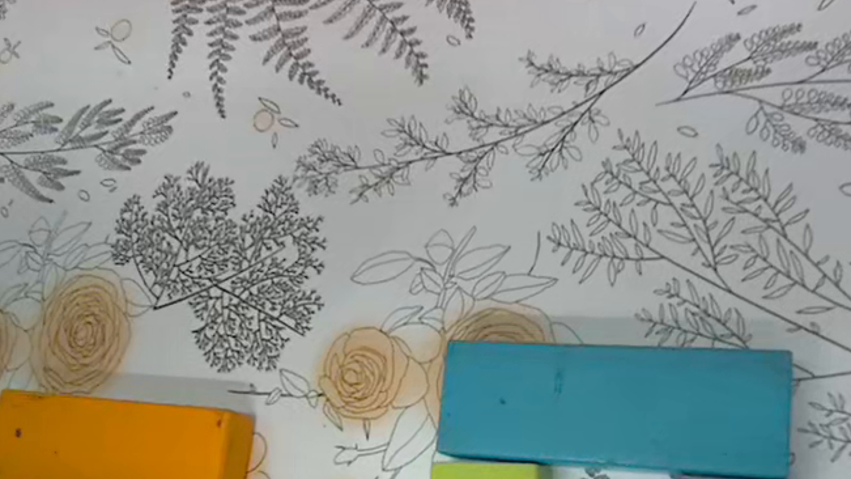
How much length does the light blue block at (675,410) have?
About 88 mm.
